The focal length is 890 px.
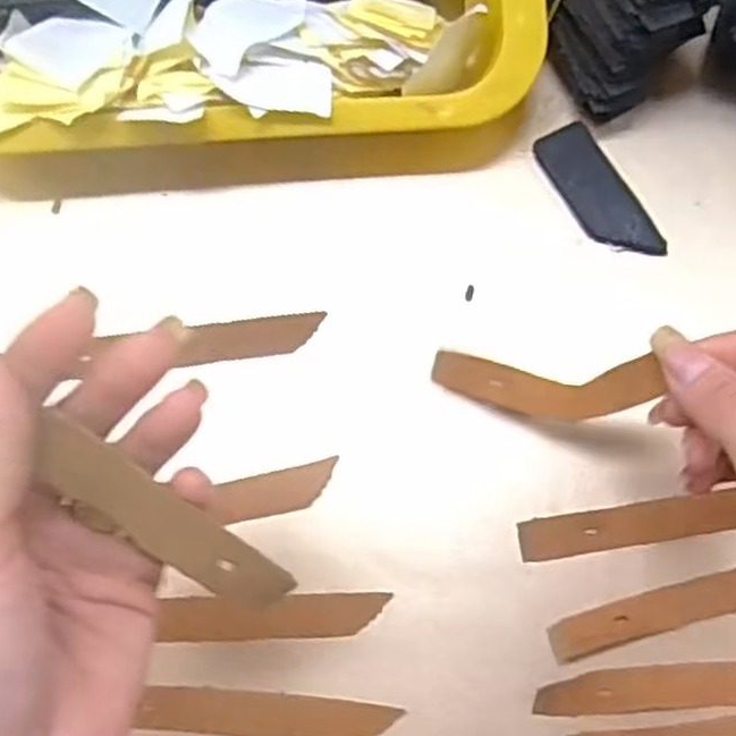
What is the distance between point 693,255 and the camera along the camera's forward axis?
0.375 meters

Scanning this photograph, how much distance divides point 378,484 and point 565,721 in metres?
0.120

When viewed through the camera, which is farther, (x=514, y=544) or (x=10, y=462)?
(x=514, y=544)

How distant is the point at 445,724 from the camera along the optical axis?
1.111 ft

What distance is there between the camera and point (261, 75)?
0.359 meters

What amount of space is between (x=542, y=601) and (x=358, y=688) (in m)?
0.081

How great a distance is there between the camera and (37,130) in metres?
0.359

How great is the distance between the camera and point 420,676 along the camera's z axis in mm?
344

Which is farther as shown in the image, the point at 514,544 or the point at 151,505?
the point at 514,544

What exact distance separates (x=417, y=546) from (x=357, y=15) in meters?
0.213

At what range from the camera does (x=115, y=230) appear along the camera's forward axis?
15.37 inches

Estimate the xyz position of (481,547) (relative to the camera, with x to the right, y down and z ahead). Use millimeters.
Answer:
(46, 73, 354)

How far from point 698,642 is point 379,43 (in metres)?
0.271

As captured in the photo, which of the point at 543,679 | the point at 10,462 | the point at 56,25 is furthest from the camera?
the point at 56,25

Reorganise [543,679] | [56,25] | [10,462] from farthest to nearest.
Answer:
[56,25] → [543,679] → [10,462]

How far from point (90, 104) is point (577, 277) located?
0.661ft

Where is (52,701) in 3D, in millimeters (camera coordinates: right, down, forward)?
(-78, 83, 224)

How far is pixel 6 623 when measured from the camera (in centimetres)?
20.7

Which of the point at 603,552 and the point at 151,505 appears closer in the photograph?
the point at 151,505

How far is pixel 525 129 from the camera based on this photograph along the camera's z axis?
0.390 m

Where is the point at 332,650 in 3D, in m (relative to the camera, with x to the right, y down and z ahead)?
(-0.014, 0.112, 0.346)

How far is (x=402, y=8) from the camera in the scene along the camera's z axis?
374 millimetres

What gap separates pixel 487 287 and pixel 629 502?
10.8 centimetres
